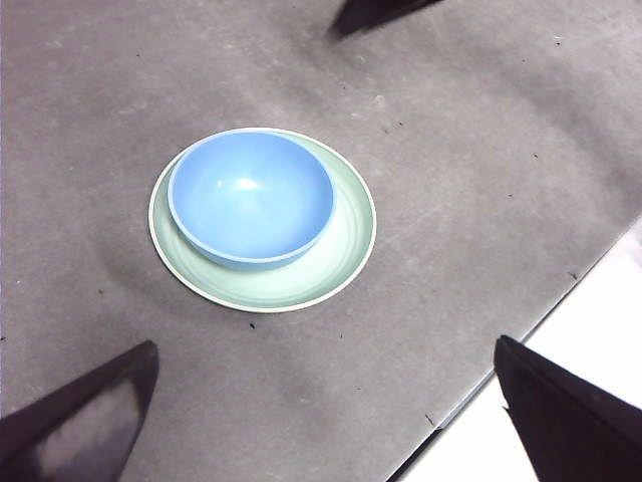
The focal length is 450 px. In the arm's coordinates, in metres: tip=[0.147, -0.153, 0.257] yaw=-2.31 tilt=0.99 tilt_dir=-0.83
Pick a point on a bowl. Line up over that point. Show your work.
Bowl: at (250, 195)
Going straight down, the gripper lands: below the image
Offset right in the image ≈ -0.046 m
Offset up in the image ≈ 0.242 m
Image right, in the arm's axes = (cos(yaw), sin(yaw)) = (cos(-2.31), sin(-2.31)) = (-0.674, -0.739)
Image up, in the arm's axes = (-sin(yaw), cos(yaw)) = (0.739, -0.674)
Move = offset right × image right + offset up × image up = -0.046 × (-0.674, -0.739) + 0.242 × (0.739, -0.674) = (0.210, -0.129) m
Goal = tip + move = (0.147, -0.153) + (0.210, -0.129) = (0.357, -0.282) m
Length of the move = √(0.210² + (-0.129)²) = 0.246 m
Already lined up (within 0.02 m)? 0.246 ≥ 0.02, so no
